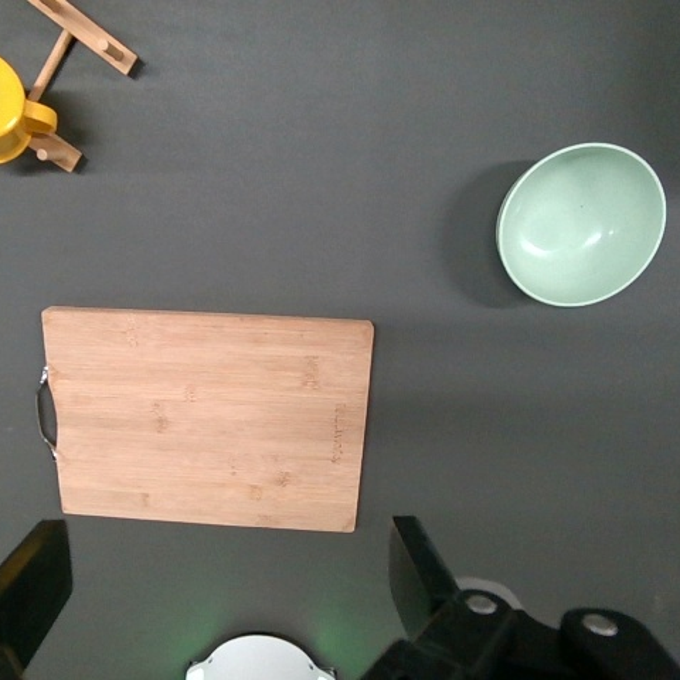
Can I get the width of the board near (207, 418)?
1. 0.714 m
2. 0.327 m
3. 1.559 m
Answer: 2. 0.327 m
how far away is the bowl near (581, 220) from the camera in this shot
1. 1.936 m
2. 0.495 m
3. 0.979 m
Answer: 2. 0.495 m
